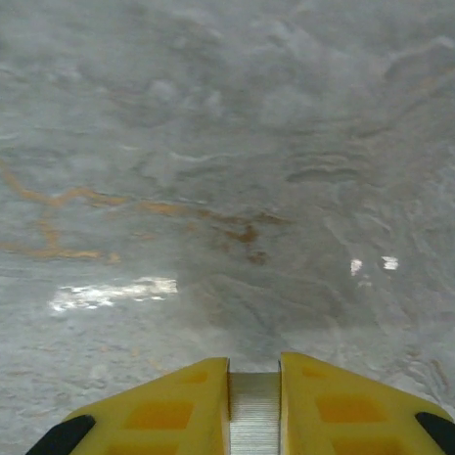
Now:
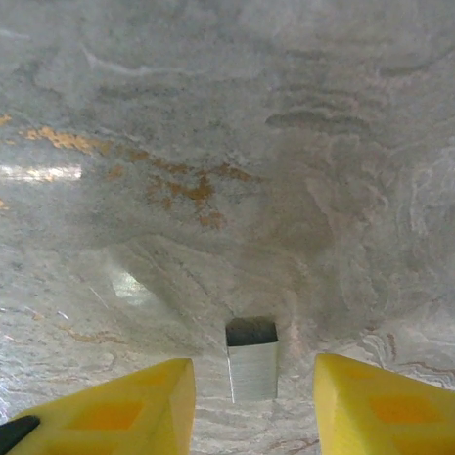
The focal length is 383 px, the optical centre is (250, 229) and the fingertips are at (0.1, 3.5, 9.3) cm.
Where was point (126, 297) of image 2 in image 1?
[200, 331]
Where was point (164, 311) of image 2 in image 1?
[230, 343]
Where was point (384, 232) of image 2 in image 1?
[396, 256]
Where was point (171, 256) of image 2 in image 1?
[232, 292]
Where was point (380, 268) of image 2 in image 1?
[403, 290]
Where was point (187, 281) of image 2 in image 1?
[246, 313]
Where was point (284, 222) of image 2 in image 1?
[313, 255]
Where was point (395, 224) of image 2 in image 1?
[404, 248]
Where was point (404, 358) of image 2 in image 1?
out of view
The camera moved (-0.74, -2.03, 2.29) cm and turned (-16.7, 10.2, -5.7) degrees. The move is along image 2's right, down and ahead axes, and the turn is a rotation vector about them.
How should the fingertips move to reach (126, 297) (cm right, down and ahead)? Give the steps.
Match in image 1: (200, 331)
Lens distortion: small
Corrected for the turn = (200, 331) rotated by (16.7, -10.2, 5.7) degrees = (126, 210)
Shift in y = 210 - 297 = -87 px
Pixels from centre = 210 - 229 = -19 px
Depth = (focal length × move down - pixels from centre × move ahead) / shift = (383 × (-2.03) - (-19) × 2.29) / (-87) = (-777.49 - (-43.51)) / (-87) = -733.98 / (-87) = 8.4 cm
Right of the camera = (x - centre x) × depth / focal length = (126 - 250) × 8.4 / 383 = -2.7 cm
Down from the camera = (y - centre y) × depth / focal length = (297 - 229) × 8.4 / 383 = 1.5 cm
Offset = (right, down, depth) - fingertips = (-2.7, 1.5, 8.4) - (0.1, 3.5, 9.3) = (-2.8, -2.0, -0.9) cm
Would the fingertips close on that exact spot? no
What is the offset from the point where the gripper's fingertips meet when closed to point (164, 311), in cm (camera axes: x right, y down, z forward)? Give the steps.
Match in image 1: (230, 343)
Lens distortion: small
Corrected for the turn = (230, 343) rotated by (16.7, -10.2, 5.7) degrees = (157, 224)
Shift in y = 224 - 311 = -87 px
Pixels from centre = 224 - 229 = -5 px
Depth = (focal length × move down - pixels from centre × move ahead) / shift = (383 × (-2.03) - (-5) × 2.29) / (-87) = (-777.49 - (-11.45)) / (-87) = -766.04 / (-87) = 8.8 cm
Right of the camera = (x - centre x) × depth / focal length = (164 - 250) × 8.8 / 383 = -2.0 cm
Down from the camera = (y - centre y) × depth / focal length = (311 - 229) × 8.8 / 383 = 1.9 cm
Offset = (right, down, depth) - fingertips = (-2.0, 1.9, 8.8) - (0.1, 3.5, 9.3) = (-2.1, -1.6, -0.5) cm
Would the fingertips close on that exact spot? maybe
